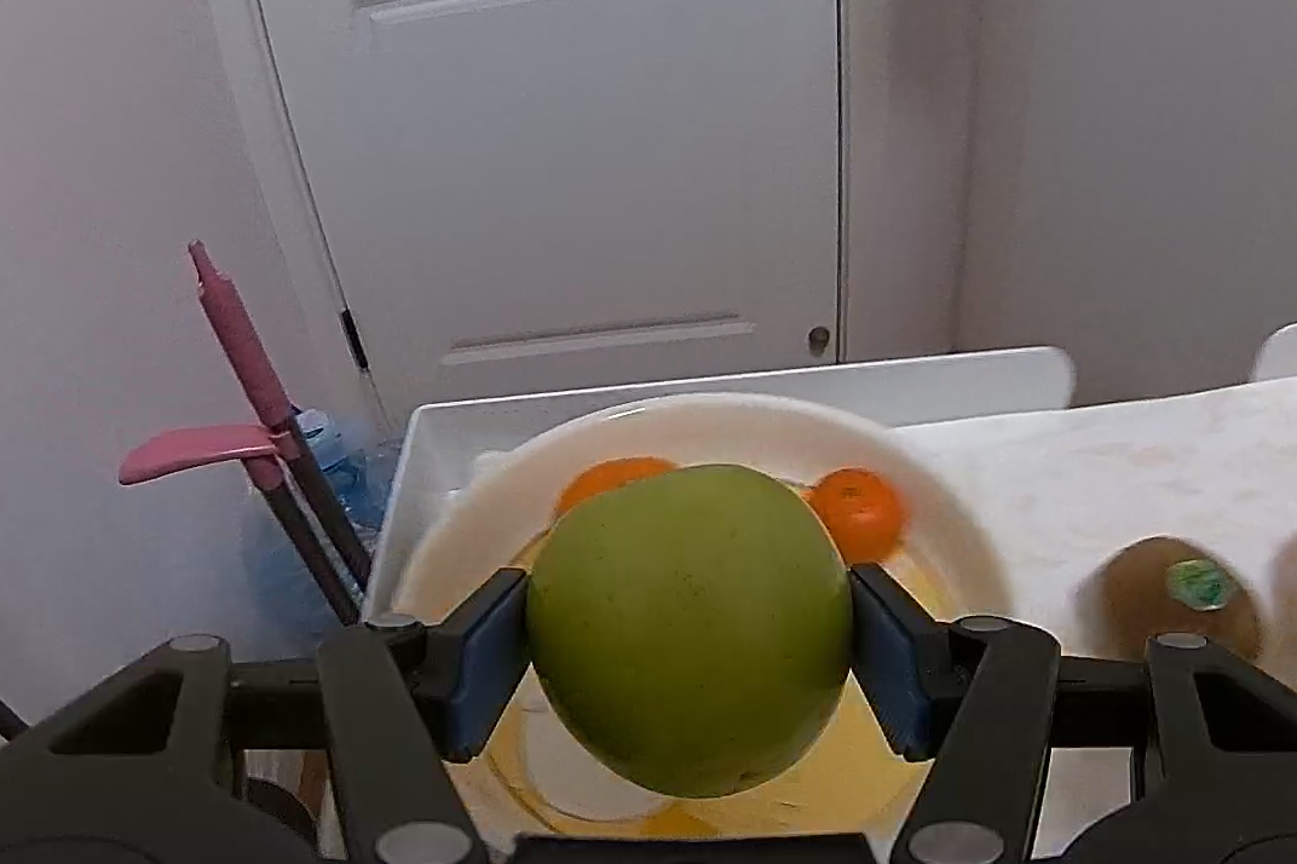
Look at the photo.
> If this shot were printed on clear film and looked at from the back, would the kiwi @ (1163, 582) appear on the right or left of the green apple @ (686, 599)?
left
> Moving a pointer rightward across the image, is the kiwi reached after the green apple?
yes
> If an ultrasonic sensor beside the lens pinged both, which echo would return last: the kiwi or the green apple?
the kiwi
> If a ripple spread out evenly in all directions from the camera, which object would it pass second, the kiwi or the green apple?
the kiwi
